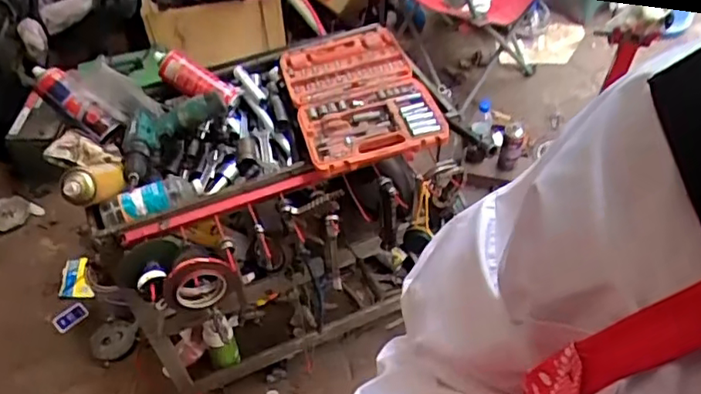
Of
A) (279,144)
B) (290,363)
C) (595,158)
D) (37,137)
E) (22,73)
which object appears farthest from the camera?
(22,73)

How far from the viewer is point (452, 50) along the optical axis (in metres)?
2.159

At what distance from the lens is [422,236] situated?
120.1 centimetres

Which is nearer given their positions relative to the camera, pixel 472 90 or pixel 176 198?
pixel 176 198

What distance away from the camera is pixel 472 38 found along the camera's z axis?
228.0 cm

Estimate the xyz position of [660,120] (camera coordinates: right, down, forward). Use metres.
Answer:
(0.113, -0.028, 0.219)

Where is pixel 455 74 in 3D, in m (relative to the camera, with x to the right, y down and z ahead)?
(0.388, -0.451, 2.212)

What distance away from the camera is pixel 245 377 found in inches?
59.89

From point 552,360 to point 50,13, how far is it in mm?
1894

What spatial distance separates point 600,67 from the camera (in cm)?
231.9

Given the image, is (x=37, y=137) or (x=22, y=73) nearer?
(x=37, y=137)

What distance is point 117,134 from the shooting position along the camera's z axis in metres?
1.120

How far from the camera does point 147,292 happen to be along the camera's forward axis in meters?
0.943

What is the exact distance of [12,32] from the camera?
1826 millimetres

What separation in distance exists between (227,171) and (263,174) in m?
0.078

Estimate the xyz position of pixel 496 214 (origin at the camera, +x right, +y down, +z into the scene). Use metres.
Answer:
(0.083, 0.010, 0.341)

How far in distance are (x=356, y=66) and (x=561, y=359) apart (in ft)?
3.171

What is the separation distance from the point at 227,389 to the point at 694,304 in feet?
4.751

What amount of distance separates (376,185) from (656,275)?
1.072m

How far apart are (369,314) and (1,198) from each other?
1.258 metres

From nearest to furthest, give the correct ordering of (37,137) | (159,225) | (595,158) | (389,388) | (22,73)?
(595,158)
(389,388)
(159,225)
(37,137)
(22,73)

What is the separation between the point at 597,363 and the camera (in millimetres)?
248

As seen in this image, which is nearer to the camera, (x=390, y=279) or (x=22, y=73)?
(x=390, y=279)
